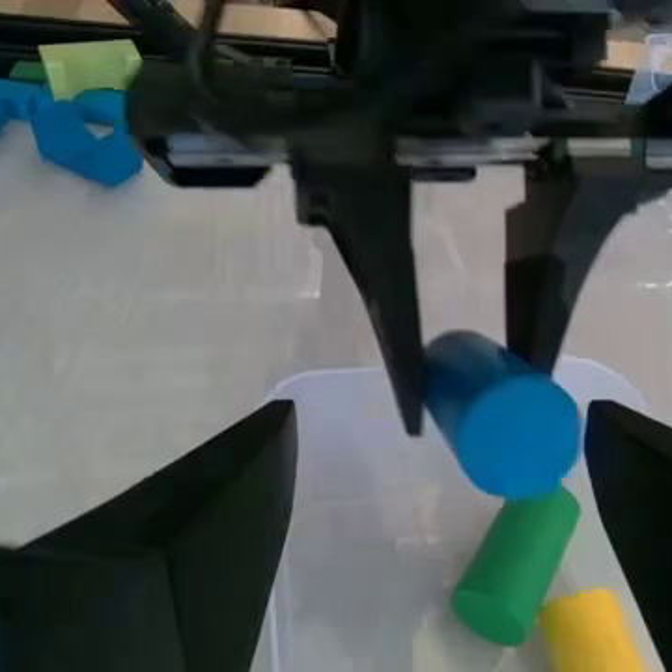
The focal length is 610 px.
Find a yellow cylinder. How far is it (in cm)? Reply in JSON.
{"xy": [583, 626], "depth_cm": 21.4}
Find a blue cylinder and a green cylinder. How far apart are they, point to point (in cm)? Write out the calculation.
Blue cylinder: pixel (504, 413), depth ≈ 13.8 cm
Green cylinder: pixel (501, 590), depth ≈ 21.6 cm
Difference across the image ≈ 7.6 cm
Depth difference = 21.6 − 13.8 = 7.8 cm
Total distance = √(difference across the image² + depth difference²) = √(7.6² + 7.8²) = 10.9 cm
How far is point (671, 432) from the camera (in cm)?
9.0
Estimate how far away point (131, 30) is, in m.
0.476
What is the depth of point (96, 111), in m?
0.413
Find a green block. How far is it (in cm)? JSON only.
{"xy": [86, 66], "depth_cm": 41.0}
